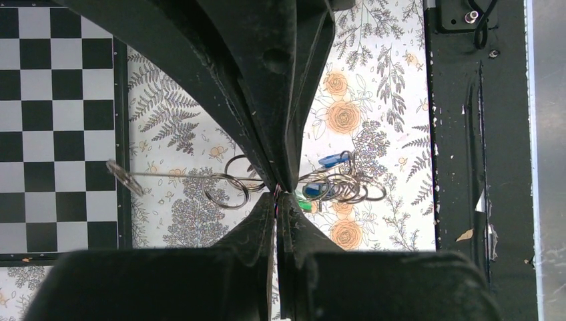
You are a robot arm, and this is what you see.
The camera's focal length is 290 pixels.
- depth to pixel (480,198): 35.7 centimeters
- measured distance pixel (489,265) to pixel (100,98): 51.6 centimeters
- pixel (489,265) range from camera: 35.7 centimeters
- pixel (255,64) observed depth: 7.6 centimeters
- range to pixel (372,159): 35.7 centimeters
- distance camera to pixel (477,210): 35.8 centimeters
- range pixel (480,198) to pixel (477,210): 1.6 centimeters
